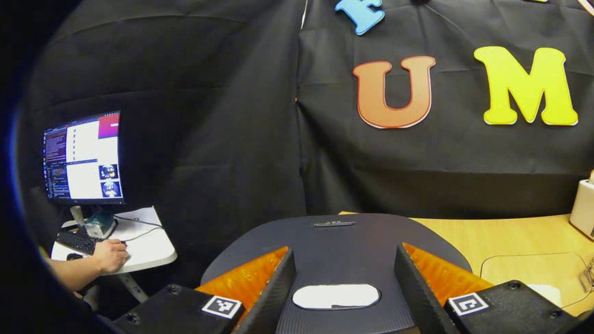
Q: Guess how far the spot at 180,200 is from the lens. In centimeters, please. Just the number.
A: 76.5
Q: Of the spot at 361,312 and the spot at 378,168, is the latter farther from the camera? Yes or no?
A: yes
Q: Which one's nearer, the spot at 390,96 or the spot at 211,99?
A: spot at 390,96
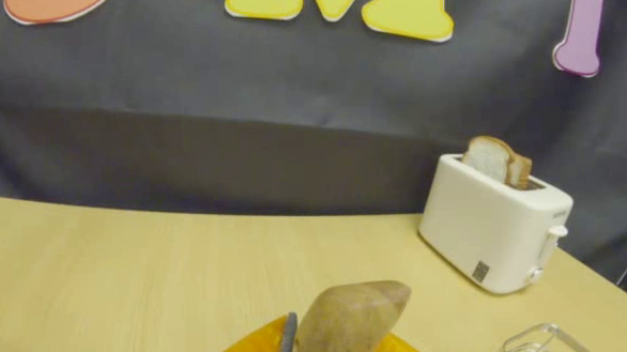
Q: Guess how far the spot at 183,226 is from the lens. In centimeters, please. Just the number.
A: 51.7
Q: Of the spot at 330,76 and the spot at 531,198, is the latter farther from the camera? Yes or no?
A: no
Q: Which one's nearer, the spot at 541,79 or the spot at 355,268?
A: spot at 355,268
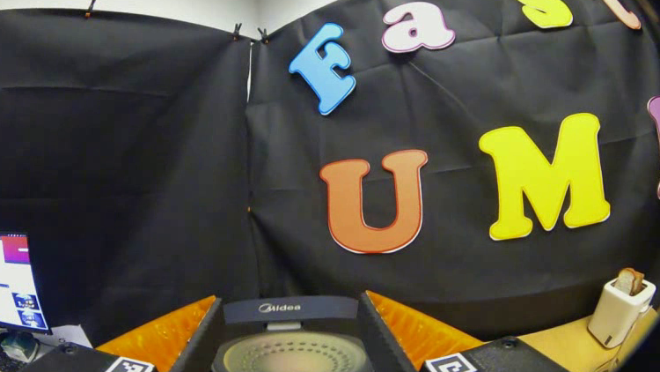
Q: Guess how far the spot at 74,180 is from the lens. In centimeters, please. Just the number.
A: 53.7
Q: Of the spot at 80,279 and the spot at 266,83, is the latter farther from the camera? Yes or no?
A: yes
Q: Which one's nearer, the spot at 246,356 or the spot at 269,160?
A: spot at 246,356
